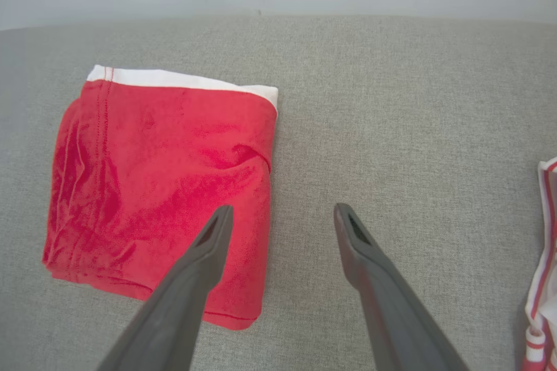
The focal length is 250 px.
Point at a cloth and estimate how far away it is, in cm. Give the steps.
Location: (164, 145)
Edges: (52, 183), (269, 207)
Apparent span = sqrt((269 - 52)^2 + (207 - 183)^2) = 218 px
Real span ≈ 16.5 cm
Depth = focal length * real span / apparent span = 250 * 16.5 / 218 = 18.9 cm
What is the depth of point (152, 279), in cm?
16.6
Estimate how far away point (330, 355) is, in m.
0.173
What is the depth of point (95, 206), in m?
0.179
